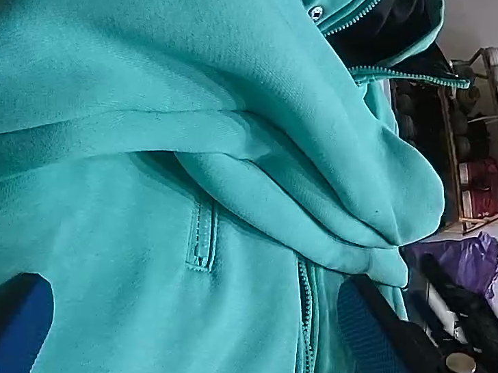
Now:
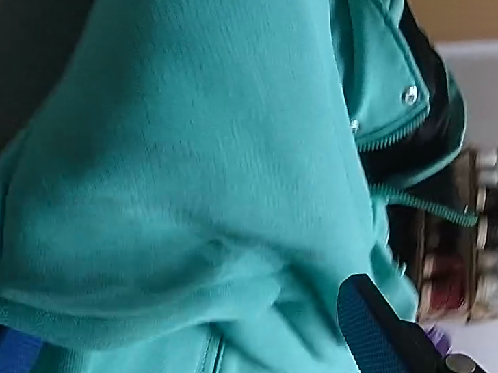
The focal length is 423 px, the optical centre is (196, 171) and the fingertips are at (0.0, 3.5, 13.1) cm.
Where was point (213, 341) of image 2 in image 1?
[204, 206]
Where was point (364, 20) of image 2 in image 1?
out of view
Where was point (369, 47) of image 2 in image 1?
out of view
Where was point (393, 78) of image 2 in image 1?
out of view
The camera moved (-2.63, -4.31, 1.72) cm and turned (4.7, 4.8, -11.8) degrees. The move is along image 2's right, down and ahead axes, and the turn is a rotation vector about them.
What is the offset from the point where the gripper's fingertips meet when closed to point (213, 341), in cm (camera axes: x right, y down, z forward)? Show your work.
Same point in image 1: (204, 206)
Lens distortion: too large to triangulate
Depth by eye: about 17.9 cm
Right of the camera: about 0.8 cm
Down from the camera: about 7.7 cm
From the fingertips = (right, down, depth) - fingertips = (0.8, 7.7, 17.9) - (0.0, 3.5, 13.1) = (0.8, 4.2, 4.8) cm
Is that point where the fingertips would close? no
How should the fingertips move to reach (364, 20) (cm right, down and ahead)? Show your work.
Same point in image 1: out of view, so can't triangulate
Depth by eye: about 24.5 cm
Right of the camera: about 10.9 cm
Down from the camera: about -9.8 cm
From the fingertips = (right, down, depth) - fingertips = (10.9, -9.8, 24.5) - (0.0, 3.5, 13.1) = (10.9, -13.3, 11.4) cm
Is that point where the fingertips would close? no
